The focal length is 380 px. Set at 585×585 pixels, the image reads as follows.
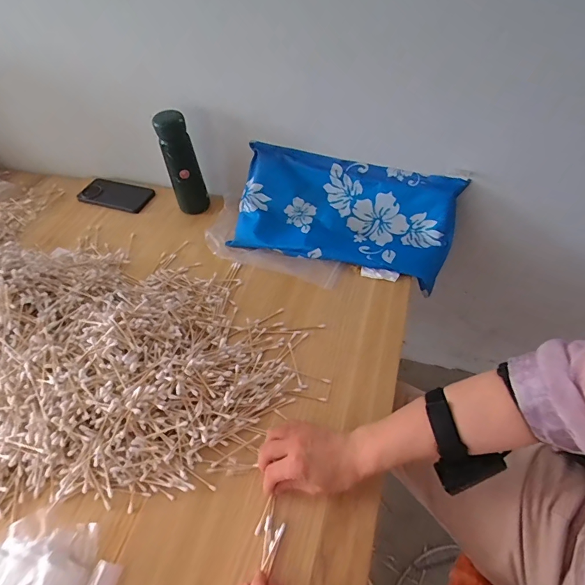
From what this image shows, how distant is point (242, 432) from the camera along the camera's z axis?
1.572ft

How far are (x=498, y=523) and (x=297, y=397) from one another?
265 millimetres

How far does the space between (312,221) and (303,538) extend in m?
0.45

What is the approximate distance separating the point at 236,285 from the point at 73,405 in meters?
0.28

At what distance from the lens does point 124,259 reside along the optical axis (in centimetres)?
66.8

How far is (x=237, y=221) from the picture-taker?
685 mm

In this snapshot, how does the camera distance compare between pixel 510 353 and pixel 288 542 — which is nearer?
pixel 288 542

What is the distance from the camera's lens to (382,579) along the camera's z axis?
2.434ft

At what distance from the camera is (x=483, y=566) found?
43.2 cm

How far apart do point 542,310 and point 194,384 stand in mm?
612

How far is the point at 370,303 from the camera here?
579mm

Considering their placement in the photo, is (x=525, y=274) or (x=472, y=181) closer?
(x=472, y=181)

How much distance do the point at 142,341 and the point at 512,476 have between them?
0.48 m

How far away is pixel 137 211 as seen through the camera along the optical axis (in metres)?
0.74

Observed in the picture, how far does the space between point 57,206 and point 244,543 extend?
27.89 inches

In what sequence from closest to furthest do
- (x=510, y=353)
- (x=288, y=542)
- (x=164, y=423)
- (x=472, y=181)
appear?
1. (x=288, y=542)
2. (x=164, y=423)
3. (x=472, y=181)
4. (x=510, y=353)

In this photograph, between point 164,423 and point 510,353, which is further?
point 510,353

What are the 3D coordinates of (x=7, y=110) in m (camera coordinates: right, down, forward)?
(-0.577, -0.369, 0.775)

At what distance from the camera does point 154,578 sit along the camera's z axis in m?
0.40

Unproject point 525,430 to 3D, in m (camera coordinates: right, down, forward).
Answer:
(0.209, 0.124, 0.344)

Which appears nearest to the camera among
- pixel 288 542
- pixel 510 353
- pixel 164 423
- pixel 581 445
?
pixel 581 445

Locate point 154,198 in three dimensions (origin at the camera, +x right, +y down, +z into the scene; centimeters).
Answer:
(-27.7, -18.9, 76.7)

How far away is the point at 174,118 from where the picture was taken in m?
0.61
